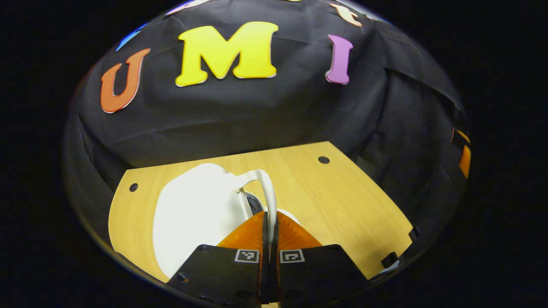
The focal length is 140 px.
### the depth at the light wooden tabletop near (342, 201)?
Roughly 38.2 centimetres

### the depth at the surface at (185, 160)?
Roughly 48.3 centimetres

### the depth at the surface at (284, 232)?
Roughly 9.5 centimetres

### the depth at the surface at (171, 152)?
Roughly 43.4 centimetres

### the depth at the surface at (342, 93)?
Roughly 50.5 centimetres

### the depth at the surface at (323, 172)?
Roughly 49.7 centimetres

